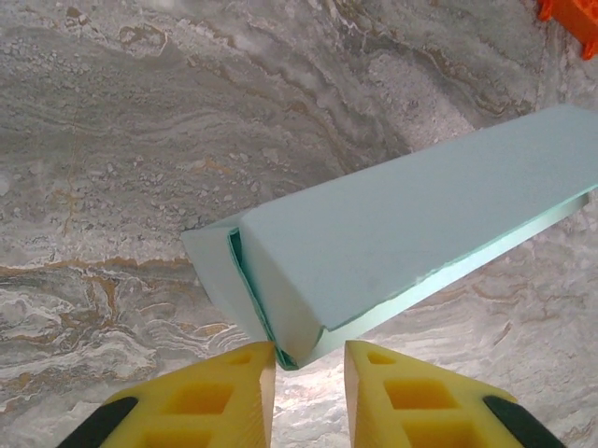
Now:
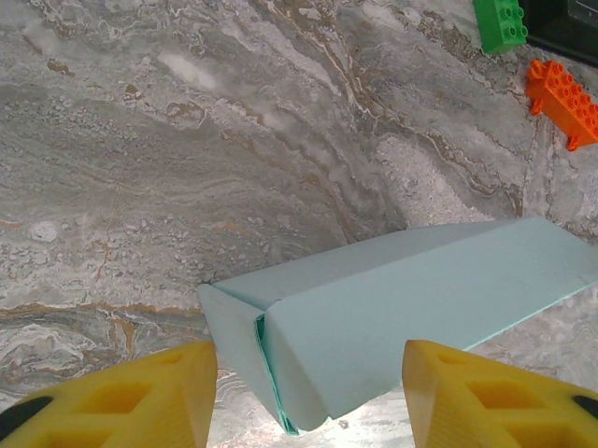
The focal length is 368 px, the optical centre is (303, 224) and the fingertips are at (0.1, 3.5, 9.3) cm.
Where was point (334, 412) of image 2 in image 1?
[331, 322]
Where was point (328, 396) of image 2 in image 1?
[320, 304]
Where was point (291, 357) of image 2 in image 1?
[272, 265]
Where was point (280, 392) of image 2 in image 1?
[269, 318]
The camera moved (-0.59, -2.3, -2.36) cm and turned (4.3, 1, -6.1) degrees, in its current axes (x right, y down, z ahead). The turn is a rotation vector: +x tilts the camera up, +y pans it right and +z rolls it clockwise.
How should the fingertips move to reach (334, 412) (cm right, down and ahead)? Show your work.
In image 1: (331, 322)
Lens distortion: small
With the camera's turn undone = (331, 322) rotated by (-4.3, -1, 6.1) degrees = (313, 354)
Parallax in y = 354 - 412 = -58 px
Pixels from centre = 354 - 224 = 130 px
Depth = (focal length × move down - pixels from centre × move ahead) / parallax = (368 × (-2.3) - 130 × (-2.36)) / (-58) = (-846.4 - (-306.8)) / (-58) = -539.6 / (-58) = 9.3 cm
Right of the camera = (x - centre x) × depth / focal length = (334 - 303) × 9.3 / 368 = 0.8 cm
Down from the camera = (y - centre y) × depth / focal length = (412 - 224) × 9.3 / 368 = 4.8 cm
Offset = (right, down, depth) - fingertips = (0.8, 4.8, 9.3) - (0.1, 3.5, 9.3) = (0.7, 1.3, 0.0) cm
Would closing now pinch that exact spot? maybe
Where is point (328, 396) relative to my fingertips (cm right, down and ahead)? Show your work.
In image 1: (320, 304)
Lens distortion: small
With the camera's turn undone = (320, 304) rotated by (-4.3, -1, 6.1) degrees = (304, 334)
Parallax in y = 334 - 396 = -62 px
Pixels from centre = 334 - 224 = 110 px
Depth = (focal length × move down - pixels from centre × move ahead) / parallax = (368 × (-2.3) - 110 × (-2.36)) / (-62) = (-846.4 - (-259.6)) / (-62) = -586.8 / (-62) = 9.5 cm
Right of the camera = (x - centre x) × depth / focal length = (328 - 303) × 9.5 / 368 = 0.6 cm
Down from the camera = (y - centre y) × depth / focal length = (396 - 224) × 9.5 / 368 = 4.4 cm
Offset = (right, down, depth) - fingertips = (0.6, 4.4, 9.5) - (0.1, 3.5, 9.3) = (0.5, 0.9, 0.2) cm
Would closing now pinch that exact spot? yes
